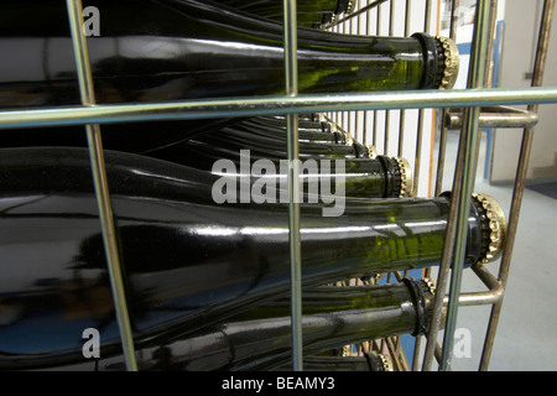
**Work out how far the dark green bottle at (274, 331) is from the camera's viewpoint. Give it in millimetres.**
337 mm

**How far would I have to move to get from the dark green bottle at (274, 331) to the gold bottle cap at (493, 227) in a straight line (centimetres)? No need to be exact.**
14 cm

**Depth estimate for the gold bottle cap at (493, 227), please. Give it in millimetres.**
282 mm

